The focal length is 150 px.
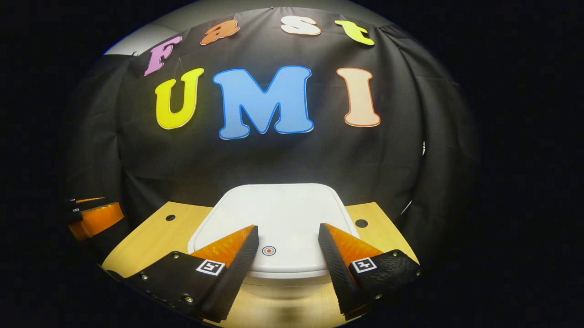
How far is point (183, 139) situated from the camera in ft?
1.545

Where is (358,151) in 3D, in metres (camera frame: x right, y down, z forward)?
(0.286, -0.074, 0.545)

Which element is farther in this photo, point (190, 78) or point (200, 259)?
point (190, 78)

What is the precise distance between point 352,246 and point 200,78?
2.231ft

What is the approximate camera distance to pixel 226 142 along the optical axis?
1.610 feet

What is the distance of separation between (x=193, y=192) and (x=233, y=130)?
1.272 ft

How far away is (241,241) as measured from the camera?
11.2 cm

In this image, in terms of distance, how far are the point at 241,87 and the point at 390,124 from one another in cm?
62.5

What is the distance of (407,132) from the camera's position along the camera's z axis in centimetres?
51.0

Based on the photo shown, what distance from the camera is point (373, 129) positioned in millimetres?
512

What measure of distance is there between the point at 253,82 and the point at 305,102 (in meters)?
0.199

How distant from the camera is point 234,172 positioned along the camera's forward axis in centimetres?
53.8

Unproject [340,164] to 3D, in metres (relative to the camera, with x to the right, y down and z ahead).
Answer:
(0.206, -0.015, 0.560)

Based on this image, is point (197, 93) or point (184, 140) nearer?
point (197, 93)

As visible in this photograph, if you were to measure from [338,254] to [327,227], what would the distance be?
0.057 metres

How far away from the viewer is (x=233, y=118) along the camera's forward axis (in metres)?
0.456

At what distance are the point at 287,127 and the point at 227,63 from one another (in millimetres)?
387

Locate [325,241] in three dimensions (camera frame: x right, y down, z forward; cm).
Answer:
(3.6, 8.2, 12.4)

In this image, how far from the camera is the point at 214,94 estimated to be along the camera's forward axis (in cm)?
42.1

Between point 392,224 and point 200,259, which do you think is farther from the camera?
point 392,224

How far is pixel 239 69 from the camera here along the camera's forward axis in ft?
1.279
